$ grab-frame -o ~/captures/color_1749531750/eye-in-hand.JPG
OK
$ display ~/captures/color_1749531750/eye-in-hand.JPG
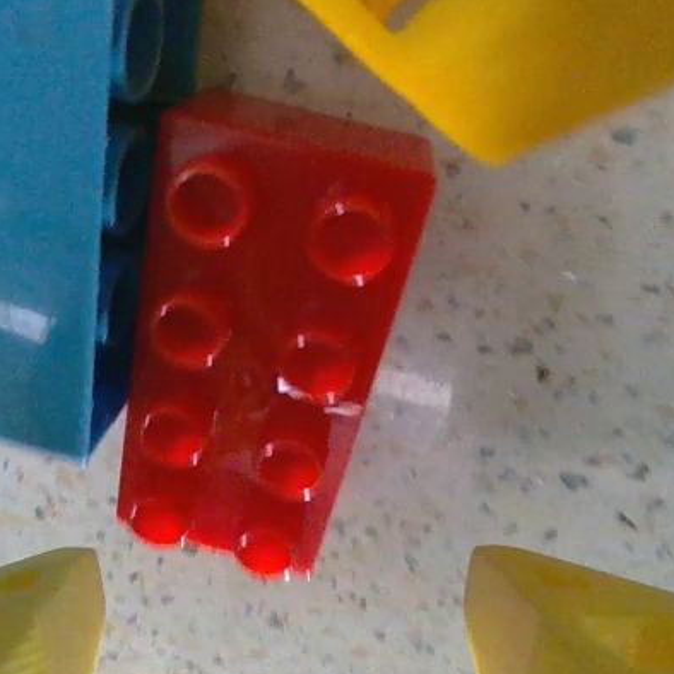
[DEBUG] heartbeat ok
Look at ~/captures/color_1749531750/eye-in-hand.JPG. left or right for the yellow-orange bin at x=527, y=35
Right.

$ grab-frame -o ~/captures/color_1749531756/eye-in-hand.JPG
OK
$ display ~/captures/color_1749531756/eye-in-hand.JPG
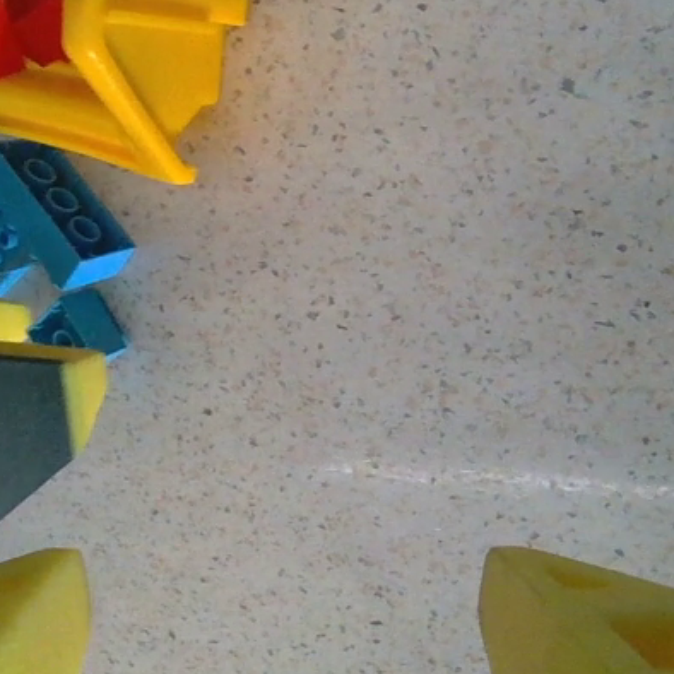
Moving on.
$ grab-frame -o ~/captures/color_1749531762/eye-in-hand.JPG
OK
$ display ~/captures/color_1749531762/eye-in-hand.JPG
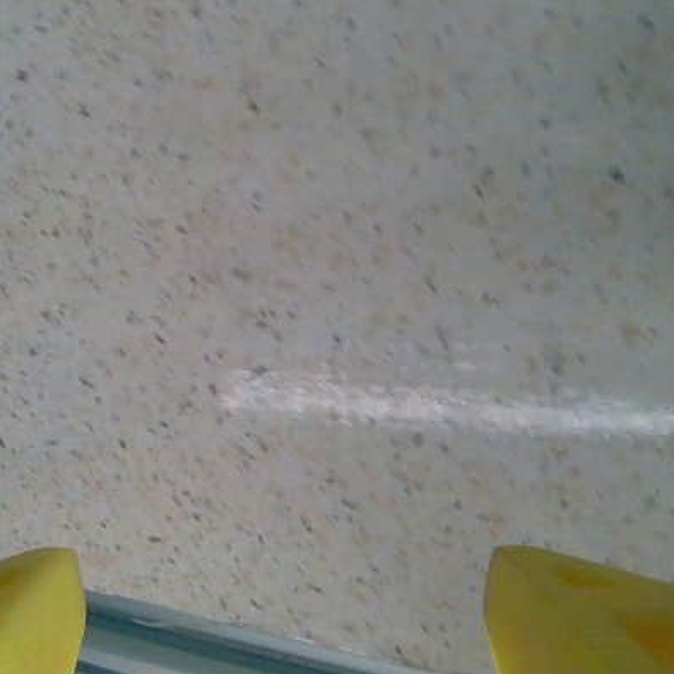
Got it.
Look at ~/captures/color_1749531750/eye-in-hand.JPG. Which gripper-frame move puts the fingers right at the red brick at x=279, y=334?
0.1 cm to the left; 3.7 cm up; 0.3 cm forward.

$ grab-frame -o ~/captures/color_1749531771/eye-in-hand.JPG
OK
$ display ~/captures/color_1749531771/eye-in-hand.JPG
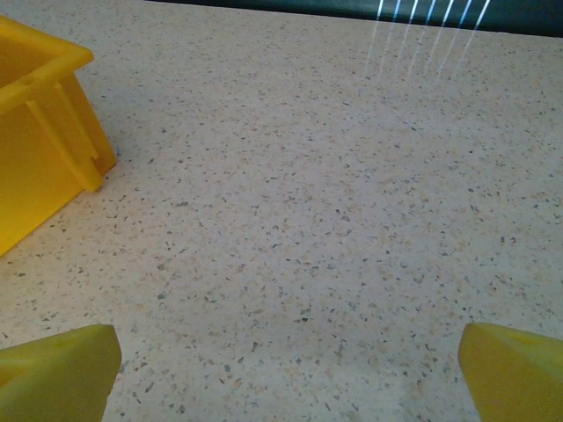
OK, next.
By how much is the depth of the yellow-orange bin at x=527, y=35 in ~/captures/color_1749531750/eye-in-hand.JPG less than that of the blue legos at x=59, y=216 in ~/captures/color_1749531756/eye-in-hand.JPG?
22.1 cm.

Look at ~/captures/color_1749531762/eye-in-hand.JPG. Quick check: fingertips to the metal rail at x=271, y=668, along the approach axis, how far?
9.0 cm.

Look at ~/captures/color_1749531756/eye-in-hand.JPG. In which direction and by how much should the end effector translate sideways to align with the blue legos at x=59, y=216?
8.8 cm to the left.

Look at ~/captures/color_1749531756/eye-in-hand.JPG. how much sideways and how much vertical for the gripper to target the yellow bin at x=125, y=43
4.2 cm to the left; 6.2 cm up.

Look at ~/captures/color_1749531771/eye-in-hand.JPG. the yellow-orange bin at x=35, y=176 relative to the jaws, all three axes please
13.4 cm to the left; 1.0 cm up; 10.3 cm forward.

